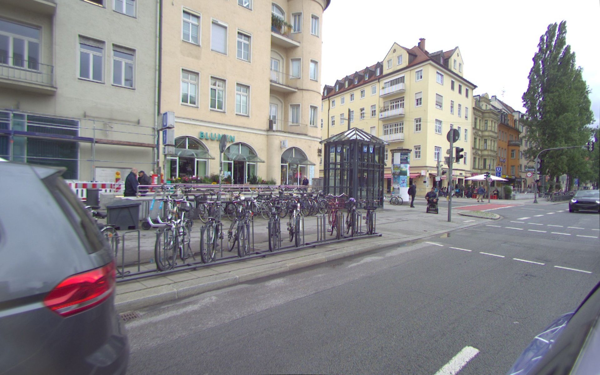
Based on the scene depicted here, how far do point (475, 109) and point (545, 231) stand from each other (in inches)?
1908

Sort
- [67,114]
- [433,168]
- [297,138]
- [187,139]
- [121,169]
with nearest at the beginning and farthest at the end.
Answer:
[67,114]
[121,169]
[187,139]
[297,138]
[433,168]

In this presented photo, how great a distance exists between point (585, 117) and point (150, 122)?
82.3 m

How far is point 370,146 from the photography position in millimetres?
15570

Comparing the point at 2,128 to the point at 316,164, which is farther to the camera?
the point at 316,164

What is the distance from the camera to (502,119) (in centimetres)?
6059

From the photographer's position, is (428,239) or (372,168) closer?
(428,239)

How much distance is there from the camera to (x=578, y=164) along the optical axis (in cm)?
5934

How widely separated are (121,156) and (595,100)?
96.7 metres

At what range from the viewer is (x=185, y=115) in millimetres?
19937

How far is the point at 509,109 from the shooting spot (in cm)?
7254

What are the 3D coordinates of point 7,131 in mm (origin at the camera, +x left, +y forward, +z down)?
(12757, 13708, -2233)

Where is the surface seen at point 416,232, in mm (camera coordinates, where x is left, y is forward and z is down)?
(-3823, 9854, 1472)

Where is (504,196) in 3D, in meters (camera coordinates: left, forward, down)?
(-25.83, 38.34, 1.49)

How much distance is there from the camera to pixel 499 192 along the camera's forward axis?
3885cm

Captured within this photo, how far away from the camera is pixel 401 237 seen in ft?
28.4

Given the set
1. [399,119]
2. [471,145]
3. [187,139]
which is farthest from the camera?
[471,145]

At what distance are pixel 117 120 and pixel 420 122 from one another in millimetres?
43838

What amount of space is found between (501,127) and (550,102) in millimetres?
9605

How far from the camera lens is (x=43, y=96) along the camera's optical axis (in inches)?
601

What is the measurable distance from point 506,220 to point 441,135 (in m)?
33.1

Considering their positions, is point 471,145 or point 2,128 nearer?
point 2,128

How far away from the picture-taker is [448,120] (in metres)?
45.3
